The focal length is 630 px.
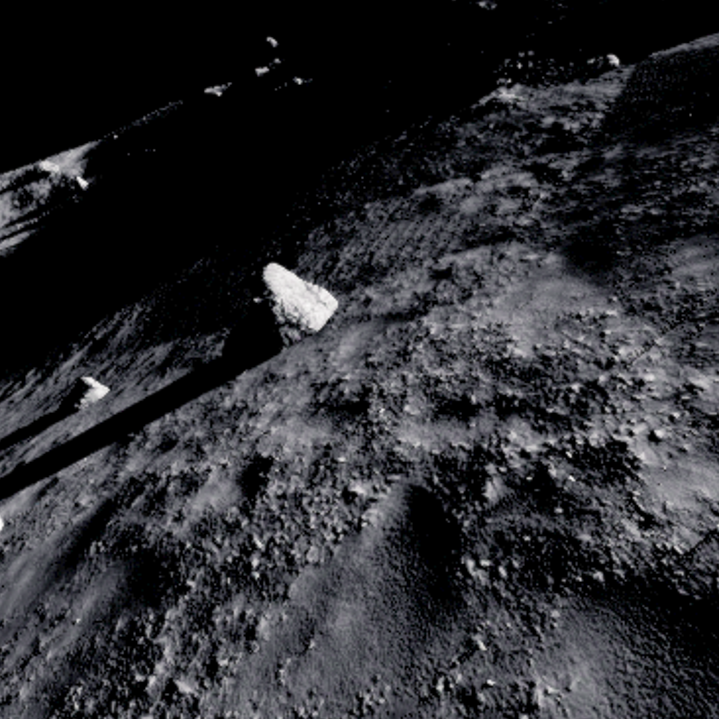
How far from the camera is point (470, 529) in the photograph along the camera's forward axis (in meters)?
3.71

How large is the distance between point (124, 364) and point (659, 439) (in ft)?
41.8

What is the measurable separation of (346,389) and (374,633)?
3.36m

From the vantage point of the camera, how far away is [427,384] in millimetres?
5711

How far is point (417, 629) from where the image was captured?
10.7 feet

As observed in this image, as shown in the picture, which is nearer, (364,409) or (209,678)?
(209,678)

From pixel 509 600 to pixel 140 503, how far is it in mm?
4480

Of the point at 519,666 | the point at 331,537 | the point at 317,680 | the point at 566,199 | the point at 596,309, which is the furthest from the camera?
the point at 566,199

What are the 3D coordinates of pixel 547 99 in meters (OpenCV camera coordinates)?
(4.55, -6.27, 14.57)

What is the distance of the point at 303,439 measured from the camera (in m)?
5.99

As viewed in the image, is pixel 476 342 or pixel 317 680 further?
pixel 476 342

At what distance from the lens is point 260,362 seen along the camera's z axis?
360 inches

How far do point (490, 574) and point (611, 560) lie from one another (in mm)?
651

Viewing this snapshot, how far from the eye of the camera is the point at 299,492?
510 cm

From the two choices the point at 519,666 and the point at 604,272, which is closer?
the point at 519,666

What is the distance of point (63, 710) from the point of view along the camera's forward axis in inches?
169

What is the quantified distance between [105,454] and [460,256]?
5.51m

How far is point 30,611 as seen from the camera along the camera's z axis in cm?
571

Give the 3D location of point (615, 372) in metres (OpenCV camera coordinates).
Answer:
(1.89, 0.09, 4.41)

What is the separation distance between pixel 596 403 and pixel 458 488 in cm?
112

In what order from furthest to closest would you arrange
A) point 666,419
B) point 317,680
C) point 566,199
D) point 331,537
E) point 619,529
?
point 566,199, point 331,537, point 666,419, point 317,680, point 619,529

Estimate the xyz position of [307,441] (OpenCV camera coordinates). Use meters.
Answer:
(-0.45, 0.74, 5.90)

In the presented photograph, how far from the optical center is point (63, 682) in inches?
179
